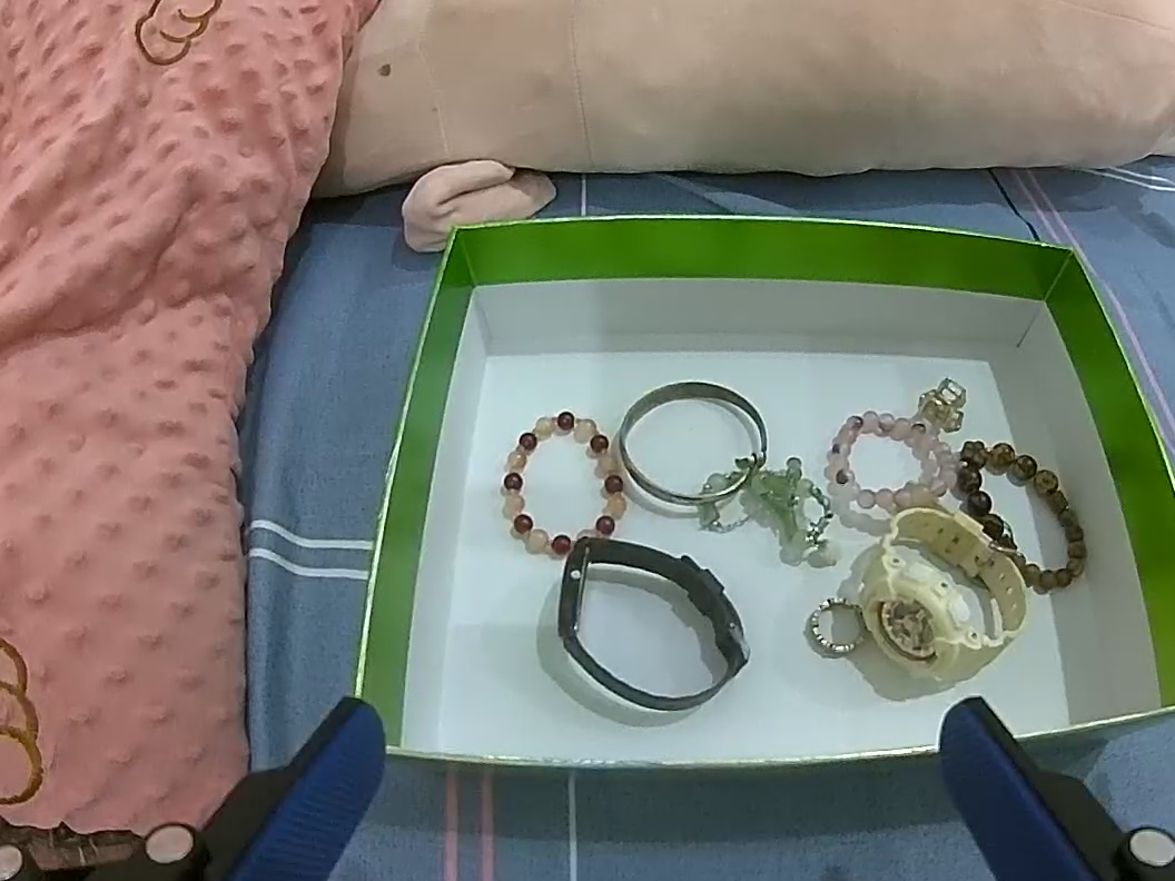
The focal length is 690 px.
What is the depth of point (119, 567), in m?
0.187
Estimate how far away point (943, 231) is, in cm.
25.1
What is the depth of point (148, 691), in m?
0.182
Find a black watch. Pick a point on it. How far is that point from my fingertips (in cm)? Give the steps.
Where the fingertips would meet: pixel (656, 688), depth ≈ 13.1 cm
Black watch: pixel (699, 586), depth ≈ 24.4 cm
Forward = object depth - fingertip depth = 24.4 - 13.1 = 11.3 cm
Right of the fingertips ≈ 1.5 cm
Down from the fingertips ≈ -0.7 cm
Straight-line distance = sqrt(forward^2 + right^2 + down^2) = sqrt(11.3^2 + 1.5^2 + (-0.7)^2) = 11.4 cm
